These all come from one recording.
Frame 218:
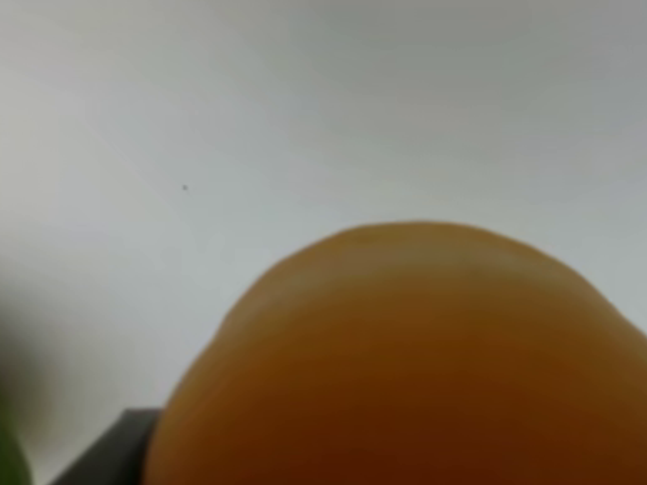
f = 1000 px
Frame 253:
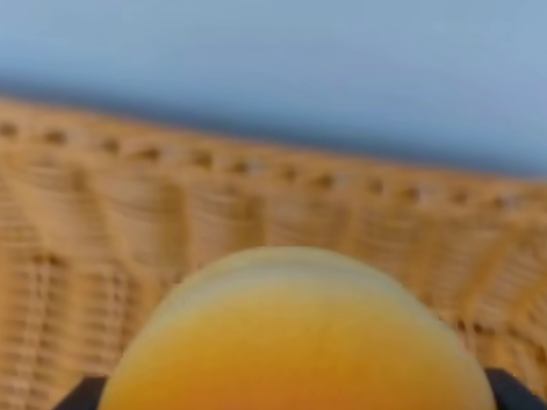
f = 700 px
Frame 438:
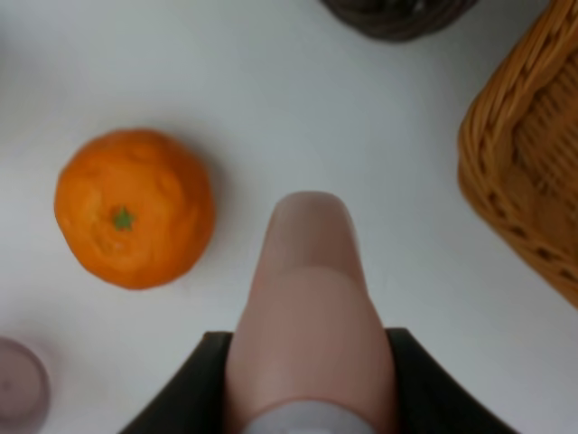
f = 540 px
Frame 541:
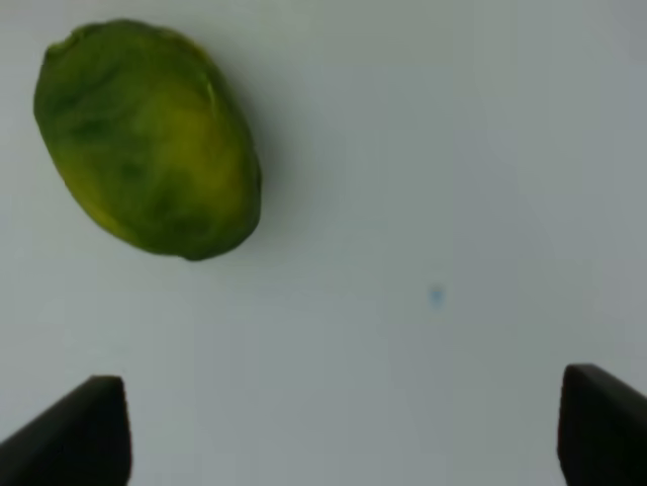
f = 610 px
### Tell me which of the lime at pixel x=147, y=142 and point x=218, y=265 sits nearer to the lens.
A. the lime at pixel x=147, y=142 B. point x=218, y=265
A

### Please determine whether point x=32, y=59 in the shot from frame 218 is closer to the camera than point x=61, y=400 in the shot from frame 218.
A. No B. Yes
B

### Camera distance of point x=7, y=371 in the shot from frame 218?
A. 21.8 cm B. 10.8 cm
A

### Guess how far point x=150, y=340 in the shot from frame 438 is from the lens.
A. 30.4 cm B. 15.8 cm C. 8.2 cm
A

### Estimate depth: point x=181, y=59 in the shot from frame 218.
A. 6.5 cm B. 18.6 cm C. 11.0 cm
B

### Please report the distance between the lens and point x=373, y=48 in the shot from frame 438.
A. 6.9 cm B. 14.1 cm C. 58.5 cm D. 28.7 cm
D

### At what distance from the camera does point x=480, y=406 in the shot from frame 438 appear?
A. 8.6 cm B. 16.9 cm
A

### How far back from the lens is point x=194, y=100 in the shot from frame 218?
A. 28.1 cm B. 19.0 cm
B

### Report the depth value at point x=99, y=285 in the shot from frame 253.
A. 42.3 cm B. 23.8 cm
B

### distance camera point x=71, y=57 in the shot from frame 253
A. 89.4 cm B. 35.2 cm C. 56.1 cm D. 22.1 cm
D

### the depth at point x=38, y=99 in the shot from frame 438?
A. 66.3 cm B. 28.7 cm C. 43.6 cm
B

